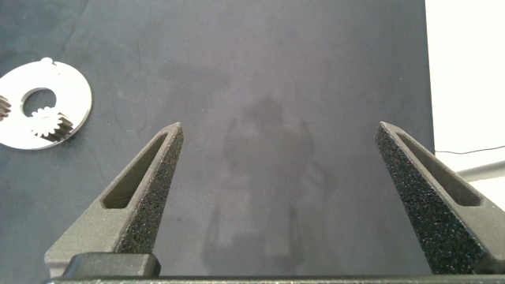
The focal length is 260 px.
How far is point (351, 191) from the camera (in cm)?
36.6
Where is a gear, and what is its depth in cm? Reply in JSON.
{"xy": [53, 125], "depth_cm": 33.0}
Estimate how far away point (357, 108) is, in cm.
40.4
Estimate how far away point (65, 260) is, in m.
0.063
